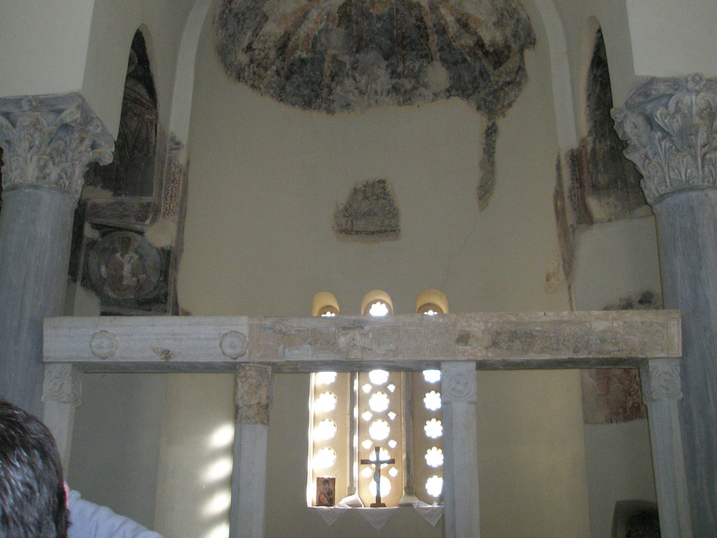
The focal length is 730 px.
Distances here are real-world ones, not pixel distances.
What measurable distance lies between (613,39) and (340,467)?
737cm

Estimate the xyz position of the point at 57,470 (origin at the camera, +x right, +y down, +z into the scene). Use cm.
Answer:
(-58, 39, 141)

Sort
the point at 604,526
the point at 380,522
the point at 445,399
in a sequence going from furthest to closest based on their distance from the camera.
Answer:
1. the point at 380,522
2. the point at 604,526
3. the point at 445,399

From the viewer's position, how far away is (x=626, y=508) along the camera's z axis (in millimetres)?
8720

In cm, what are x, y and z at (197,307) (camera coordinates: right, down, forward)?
(-233, 56, 1060)

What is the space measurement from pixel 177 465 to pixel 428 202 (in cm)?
578

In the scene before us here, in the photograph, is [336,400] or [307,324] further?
[336,400]

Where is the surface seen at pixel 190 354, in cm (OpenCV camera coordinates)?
(-164, 84, 713)

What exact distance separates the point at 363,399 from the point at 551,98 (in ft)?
18.2

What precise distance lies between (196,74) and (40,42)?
11.6 feet

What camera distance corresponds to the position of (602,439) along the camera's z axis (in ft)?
30.0

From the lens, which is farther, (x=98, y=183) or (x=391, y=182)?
(x=391, y=182)

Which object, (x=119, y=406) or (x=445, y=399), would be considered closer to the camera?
(x=445, y=399)

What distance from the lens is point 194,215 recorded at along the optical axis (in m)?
10.8

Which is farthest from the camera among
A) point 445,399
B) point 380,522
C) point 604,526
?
point 380,522

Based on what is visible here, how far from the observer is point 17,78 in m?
7.51

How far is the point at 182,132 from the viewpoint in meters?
10.6

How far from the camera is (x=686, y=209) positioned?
698 centimetres

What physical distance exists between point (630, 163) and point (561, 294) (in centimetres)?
201

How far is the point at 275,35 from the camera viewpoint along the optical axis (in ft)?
39.5

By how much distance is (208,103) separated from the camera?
1131cm

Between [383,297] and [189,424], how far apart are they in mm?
3841

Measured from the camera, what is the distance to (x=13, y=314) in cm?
698
